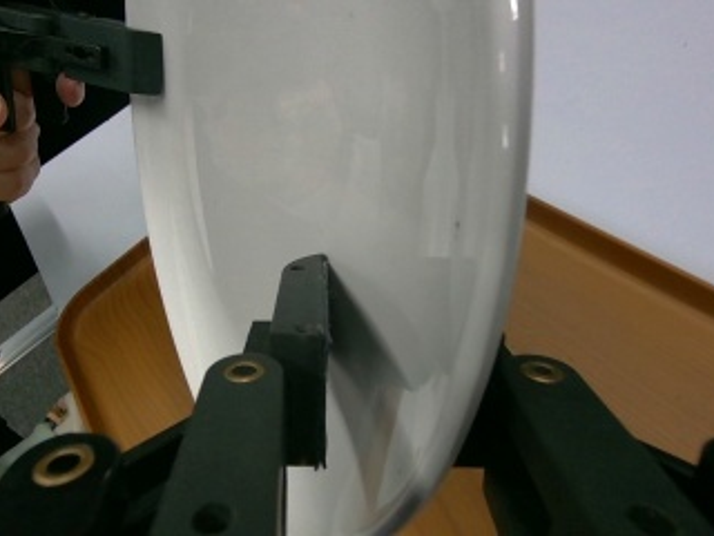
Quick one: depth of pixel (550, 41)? 36.7 cm or so.
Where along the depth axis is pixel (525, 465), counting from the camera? Close to 6.5 cm.
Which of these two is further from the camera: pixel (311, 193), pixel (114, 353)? The farther one is pixel (114, 353).
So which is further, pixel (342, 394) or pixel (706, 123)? Farther: pixel (706, 123)
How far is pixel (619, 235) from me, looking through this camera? Looks like 25.7 cm.
